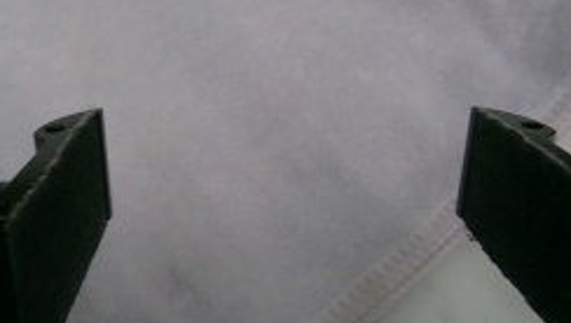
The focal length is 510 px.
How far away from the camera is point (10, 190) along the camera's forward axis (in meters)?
0.070

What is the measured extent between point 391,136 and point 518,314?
56mm

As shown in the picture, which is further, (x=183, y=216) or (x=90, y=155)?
(x=183, y=216)

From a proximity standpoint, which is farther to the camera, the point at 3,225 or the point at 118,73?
the point at 118,73

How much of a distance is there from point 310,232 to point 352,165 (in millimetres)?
25

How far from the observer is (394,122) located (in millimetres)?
160

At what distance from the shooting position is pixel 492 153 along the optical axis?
9.5 centimetres

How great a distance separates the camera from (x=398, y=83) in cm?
16.7

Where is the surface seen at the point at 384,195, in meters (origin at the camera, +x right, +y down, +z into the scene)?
(0.028, 0.009, 0.149)

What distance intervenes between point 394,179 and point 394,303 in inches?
1.37

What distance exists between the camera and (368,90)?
166 millimetres

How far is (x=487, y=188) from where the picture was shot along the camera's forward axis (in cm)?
9.7

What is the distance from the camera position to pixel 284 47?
0.173 m

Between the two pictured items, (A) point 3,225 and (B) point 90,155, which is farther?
(B) point 90,155

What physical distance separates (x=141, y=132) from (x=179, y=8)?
0.179 feet

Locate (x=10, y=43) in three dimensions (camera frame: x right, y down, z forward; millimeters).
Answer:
(-100, -43, 173)

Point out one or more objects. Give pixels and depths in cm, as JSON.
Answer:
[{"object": "towel", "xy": [204, 17], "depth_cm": 18.0}]

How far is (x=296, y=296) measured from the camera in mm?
135
